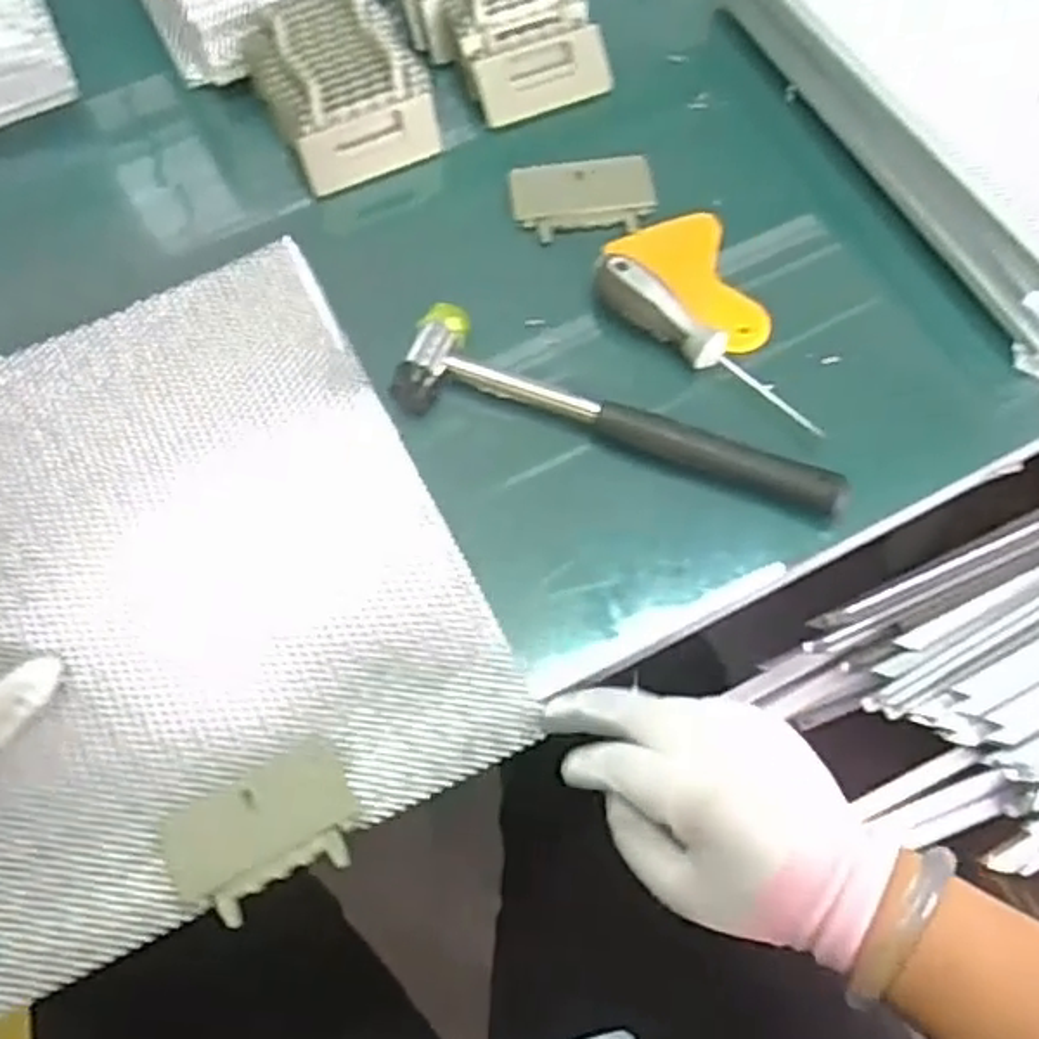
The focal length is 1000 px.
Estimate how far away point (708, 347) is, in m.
0.54
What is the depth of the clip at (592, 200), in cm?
60.6
